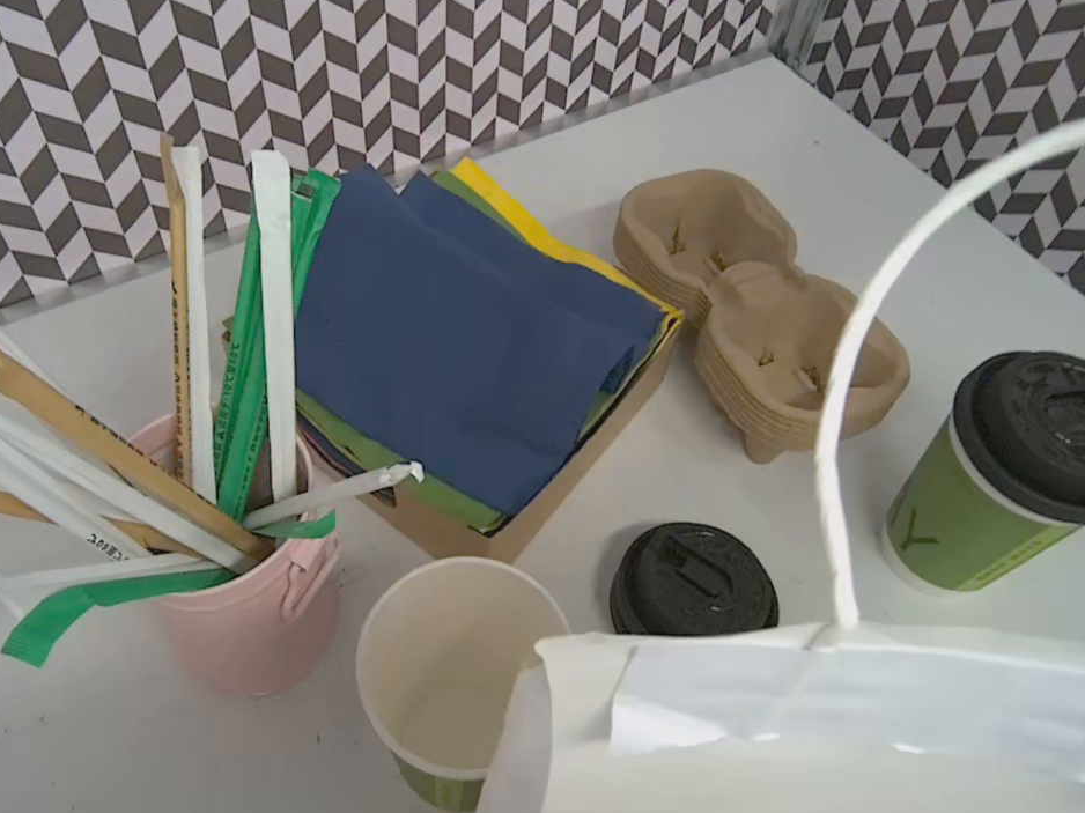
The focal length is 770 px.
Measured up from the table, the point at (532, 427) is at 6.4 cm.
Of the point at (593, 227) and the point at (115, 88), the point at (593, 227) is lower.
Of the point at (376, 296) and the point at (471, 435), the point at (376, 296) is higher.
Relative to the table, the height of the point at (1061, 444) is 11.2 cm.
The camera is 40.0 cm above the table.
